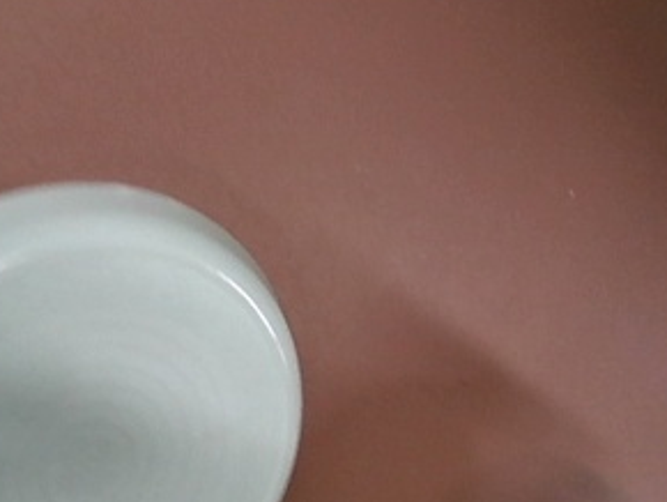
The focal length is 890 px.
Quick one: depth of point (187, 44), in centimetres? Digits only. 29.4
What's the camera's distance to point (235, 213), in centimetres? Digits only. 32.3
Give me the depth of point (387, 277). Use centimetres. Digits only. 37.3
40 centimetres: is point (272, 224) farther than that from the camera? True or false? False
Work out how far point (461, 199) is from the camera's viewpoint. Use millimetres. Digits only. 385
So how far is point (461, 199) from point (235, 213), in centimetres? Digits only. 11.0
